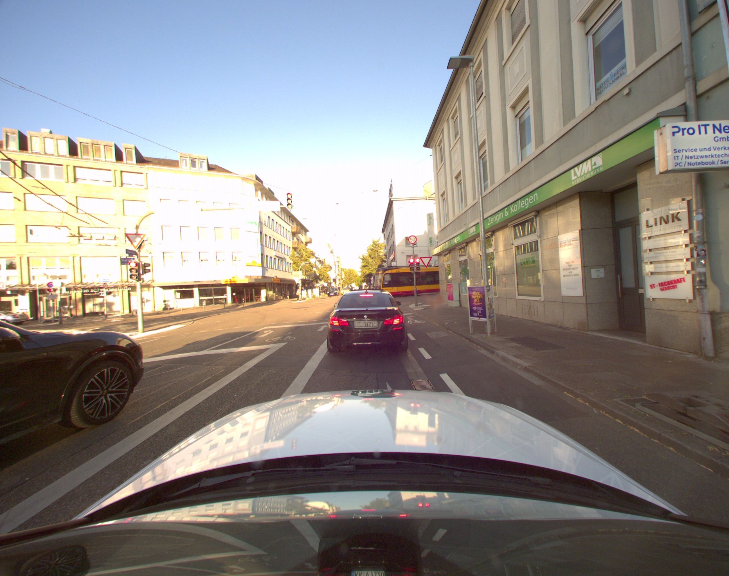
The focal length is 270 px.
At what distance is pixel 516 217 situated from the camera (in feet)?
28.5

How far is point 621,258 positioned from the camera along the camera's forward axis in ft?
20.5

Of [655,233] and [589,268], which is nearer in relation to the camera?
[655,233]

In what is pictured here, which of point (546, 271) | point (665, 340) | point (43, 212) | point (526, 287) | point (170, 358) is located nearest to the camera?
point (665, 340)

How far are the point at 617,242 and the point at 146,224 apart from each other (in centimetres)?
4017

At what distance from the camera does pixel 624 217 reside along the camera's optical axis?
6.15m

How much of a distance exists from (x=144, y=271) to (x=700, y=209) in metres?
40.8

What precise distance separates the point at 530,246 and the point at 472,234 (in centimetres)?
272

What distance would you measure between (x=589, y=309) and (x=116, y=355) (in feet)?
29.5

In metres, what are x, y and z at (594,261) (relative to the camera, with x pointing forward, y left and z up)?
(6.41, -5.27, 0.57)

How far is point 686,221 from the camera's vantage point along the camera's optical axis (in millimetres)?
4265

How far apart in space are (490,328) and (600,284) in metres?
2.65

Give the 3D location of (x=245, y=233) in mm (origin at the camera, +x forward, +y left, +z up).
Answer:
(35332, 16013, 6709)

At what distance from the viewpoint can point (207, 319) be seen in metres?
17.0

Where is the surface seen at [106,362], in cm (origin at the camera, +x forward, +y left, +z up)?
(331, 319, -91)

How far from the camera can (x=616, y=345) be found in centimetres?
506

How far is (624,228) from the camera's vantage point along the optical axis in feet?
20.1

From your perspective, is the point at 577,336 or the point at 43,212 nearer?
the point at 577,336

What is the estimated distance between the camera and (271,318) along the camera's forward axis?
14.5m

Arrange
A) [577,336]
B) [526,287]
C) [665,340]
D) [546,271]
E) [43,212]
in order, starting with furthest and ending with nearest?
[43,212], [526,287], [546,271], [577,336], [665,340]

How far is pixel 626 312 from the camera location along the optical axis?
6178 millimetres

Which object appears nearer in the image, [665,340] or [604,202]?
[665,340]

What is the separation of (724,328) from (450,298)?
1178 centimetres
